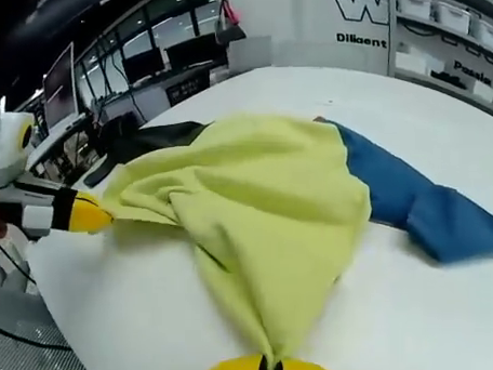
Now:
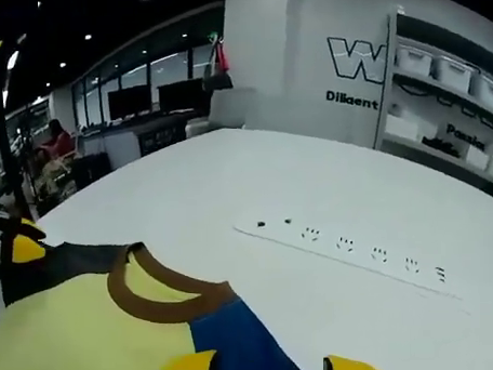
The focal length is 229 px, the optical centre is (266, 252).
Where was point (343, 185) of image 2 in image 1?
[368, 91]
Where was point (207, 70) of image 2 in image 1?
[217, 25]
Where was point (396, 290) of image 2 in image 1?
[406, 124]
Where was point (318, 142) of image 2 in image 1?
[342, 71]
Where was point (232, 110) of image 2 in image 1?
[252, 57]
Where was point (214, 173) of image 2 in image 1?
[282, 87]
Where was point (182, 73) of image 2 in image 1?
[188, 32]
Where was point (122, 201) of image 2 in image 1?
[224, 103]
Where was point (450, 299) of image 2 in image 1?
[437, 132]
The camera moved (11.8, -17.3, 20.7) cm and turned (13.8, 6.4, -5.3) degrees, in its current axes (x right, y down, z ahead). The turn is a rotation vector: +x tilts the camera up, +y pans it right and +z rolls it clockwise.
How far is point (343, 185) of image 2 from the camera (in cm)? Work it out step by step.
Same point in image 1: (368, 91)
Lens distortion: too large to triangulate
Depth ≈ 38.6 cm
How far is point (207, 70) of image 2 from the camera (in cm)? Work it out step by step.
Same point in image 1: (217, 25)
Lens distortion: too large to triangulate
Depth ≈ 172.4 cm
